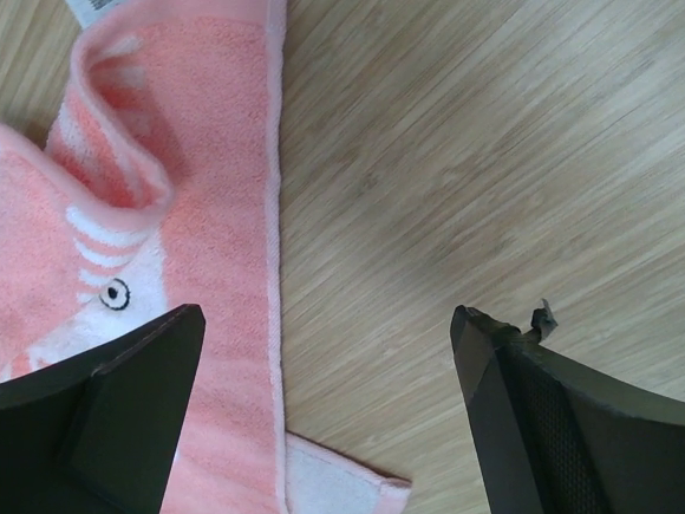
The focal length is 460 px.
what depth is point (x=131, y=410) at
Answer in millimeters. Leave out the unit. 102
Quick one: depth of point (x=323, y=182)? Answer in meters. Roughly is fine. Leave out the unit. 0.18
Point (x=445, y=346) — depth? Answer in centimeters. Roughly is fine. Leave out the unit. 20
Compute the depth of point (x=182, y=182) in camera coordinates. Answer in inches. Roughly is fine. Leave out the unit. 8
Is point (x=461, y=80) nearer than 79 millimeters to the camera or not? Nope
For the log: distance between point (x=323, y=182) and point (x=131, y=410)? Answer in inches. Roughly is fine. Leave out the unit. 4
